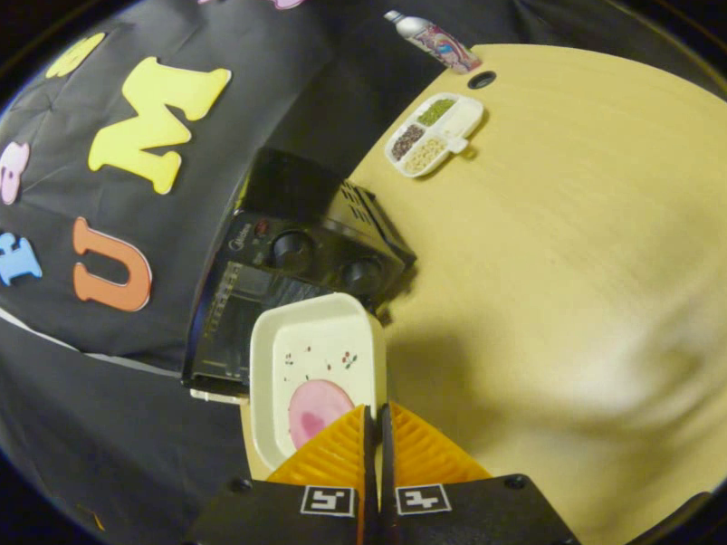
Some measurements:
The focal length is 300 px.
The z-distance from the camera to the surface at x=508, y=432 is 16.9 cm.
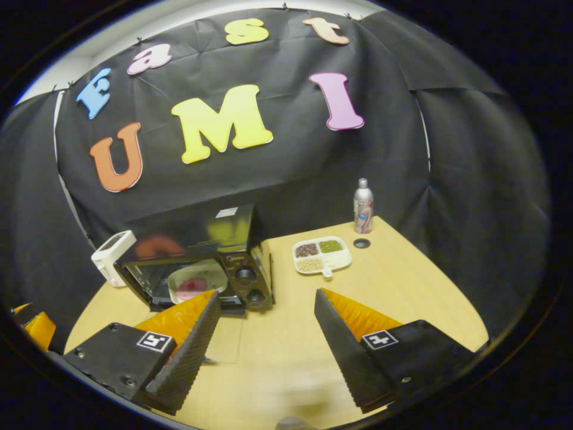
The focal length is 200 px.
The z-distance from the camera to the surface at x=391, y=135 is 62.3 cm.
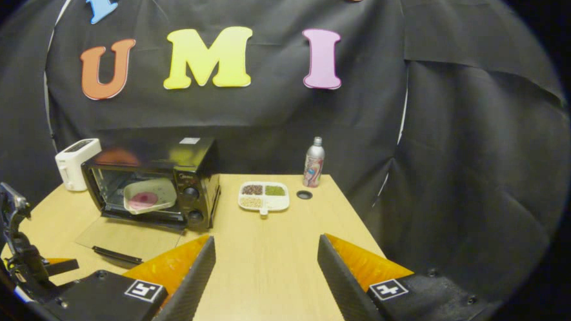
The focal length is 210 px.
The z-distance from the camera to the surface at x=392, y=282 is 6.9 cm.
